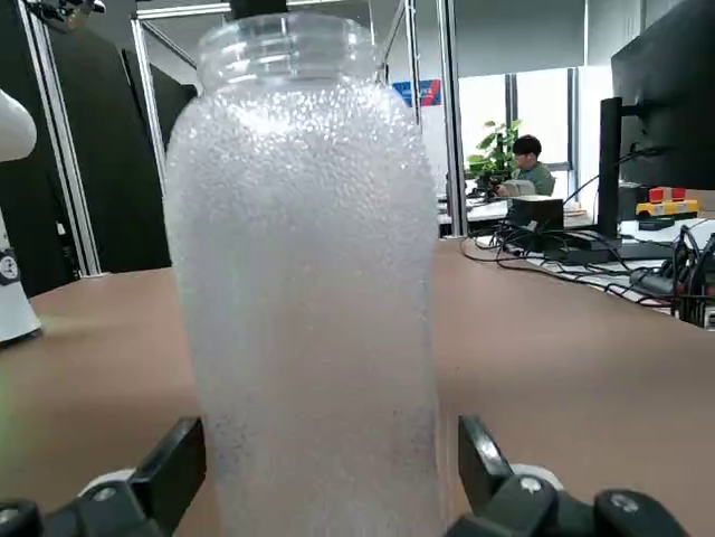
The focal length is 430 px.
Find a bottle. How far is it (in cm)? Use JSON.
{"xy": [313, 280], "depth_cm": 11.3}
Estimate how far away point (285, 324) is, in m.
0.115
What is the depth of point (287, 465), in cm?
12.4
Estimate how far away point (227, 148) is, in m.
0.108
